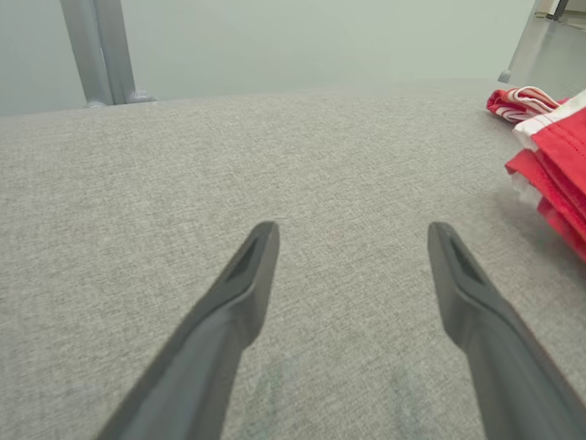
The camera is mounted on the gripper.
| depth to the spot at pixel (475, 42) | 88 cm. |
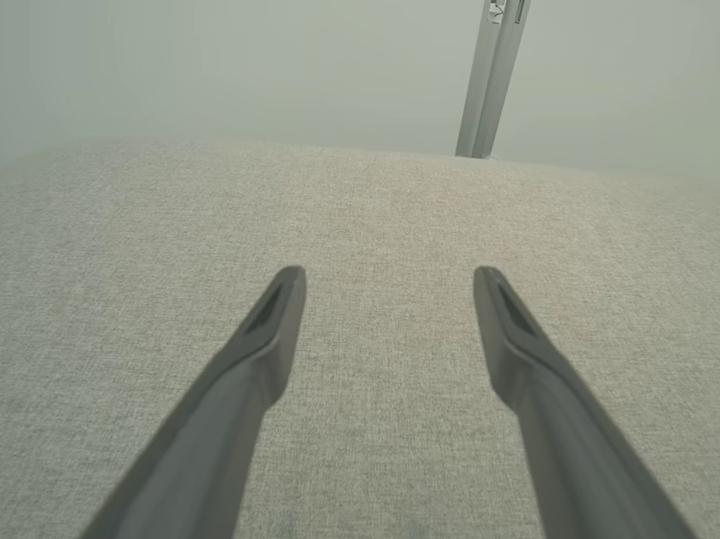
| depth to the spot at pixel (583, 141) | 75 cm. |
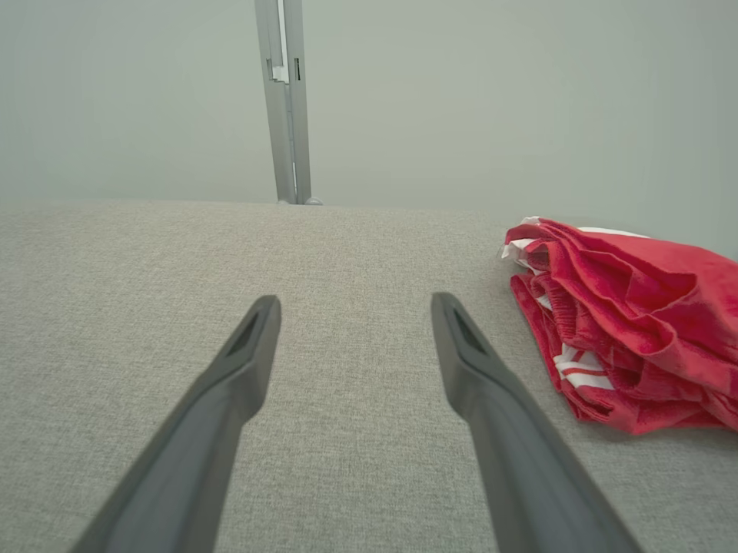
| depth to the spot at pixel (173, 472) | 6 cm. |
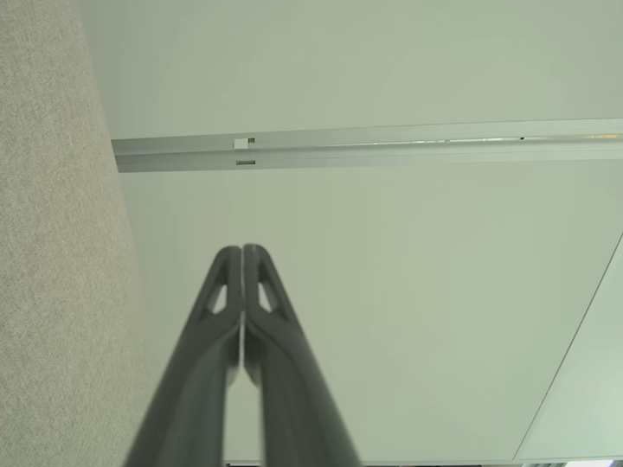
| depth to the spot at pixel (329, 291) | 95 cm. |
